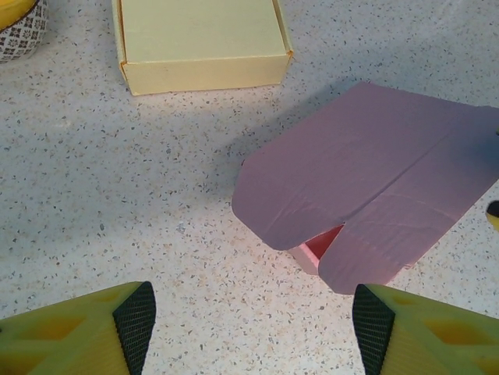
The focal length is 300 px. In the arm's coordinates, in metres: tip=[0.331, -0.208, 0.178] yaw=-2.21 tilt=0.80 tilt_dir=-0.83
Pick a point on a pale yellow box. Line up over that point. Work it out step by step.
Pale yellow box: at (177, 44)
Spot straight below the gripper: (215, 290)
Gap right in the image ≈ -0.044 m
Gap up in the image ≈ 0.199 m
Image right, in the arm's axes = (cos(yaw), sin(yaw)) = (cos(-2.21), sin(-2.21)) = (-0.597, -0.803)
Image up, in the arm's axes = (-sin(yaw), cos(yaw)) = (0.803, -0.597)
Move = gap right * image right + gap up * image up = -0.044 * (-0.597, -0.803) + 0.199 * (0.803, -0.597) = (0.186, -0.083) m
New position = tip + move = (0.331, -0.208) + (0.186, -0.083) = (0.517, -0.291) m
Length of the move = sqrt(0.186^2 + (-0.083)^2) = 0.204 m
Lined up before moving (within 0.02 m)? 0.204 >= 0.02, so no
